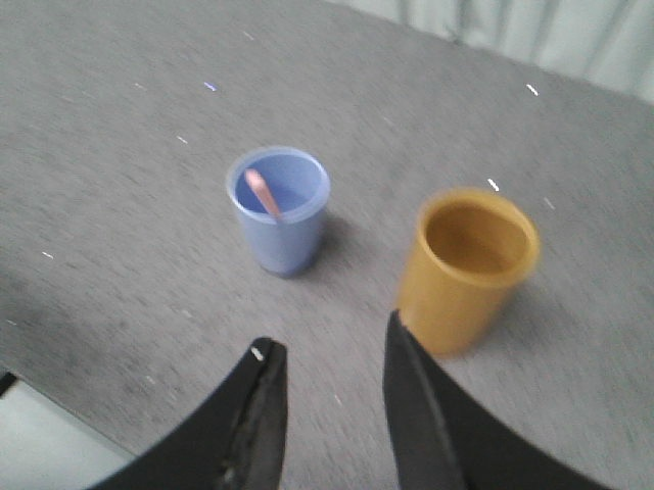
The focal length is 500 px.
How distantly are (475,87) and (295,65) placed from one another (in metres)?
0.23

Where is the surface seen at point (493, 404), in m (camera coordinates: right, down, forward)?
(0.135, 0.137, 0.405)

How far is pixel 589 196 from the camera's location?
0.54m

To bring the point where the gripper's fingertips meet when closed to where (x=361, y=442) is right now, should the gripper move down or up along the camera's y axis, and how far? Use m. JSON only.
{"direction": "down", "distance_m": 0.128}

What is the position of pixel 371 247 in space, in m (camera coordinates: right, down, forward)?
(0.047, 0.014, 0.493)

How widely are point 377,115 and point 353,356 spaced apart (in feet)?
1.01

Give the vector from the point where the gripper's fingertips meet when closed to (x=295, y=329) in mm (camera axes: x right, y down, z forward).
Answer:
(-27, 52, 324)

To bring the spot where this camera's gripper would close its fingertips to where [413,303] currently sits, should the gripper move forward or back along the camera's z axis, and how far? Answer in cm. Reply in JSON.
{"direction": "forward", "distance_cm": 26.7}

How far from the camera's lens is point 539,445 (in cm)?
38.8

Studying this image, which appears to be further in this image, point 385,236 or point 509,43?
point 509,43

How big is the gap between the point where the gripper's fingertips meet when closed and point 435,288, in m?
0.24

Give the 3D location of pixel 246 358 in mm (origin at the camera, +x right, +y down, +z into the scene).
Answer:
(-15, 25, 100)

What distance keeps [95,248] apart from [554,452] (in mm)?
435

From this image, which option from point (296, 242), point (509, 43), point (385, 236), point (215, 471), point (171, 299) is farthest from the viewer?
point (509, 43)

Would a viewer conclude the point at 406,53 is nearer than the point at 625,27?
No

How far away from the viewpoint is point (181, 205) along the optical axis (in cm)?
52.1

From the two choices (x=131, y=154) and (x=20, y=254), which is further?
(x=131, y=154)

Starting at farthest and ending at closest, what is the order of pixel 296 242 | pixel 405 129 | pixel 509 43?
pixel 509 43
pixel 405 129
pixel 296 242

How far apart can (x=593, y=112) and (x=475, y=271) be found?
33.8 cm

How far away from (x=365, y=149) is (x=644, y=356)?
1.094 ft

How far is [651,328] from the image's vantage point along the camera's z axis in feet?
1.47

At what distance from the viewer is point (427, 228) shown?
1.187 feet

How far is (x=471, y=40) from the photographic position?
692mm

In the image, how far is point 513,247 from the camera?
365 millimetres

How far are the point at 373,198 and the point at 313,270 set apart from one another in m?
0.11

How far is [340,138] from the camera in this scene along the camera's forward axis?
1.917 ft

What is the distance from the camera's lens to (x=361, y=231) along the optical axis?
50.5 cm
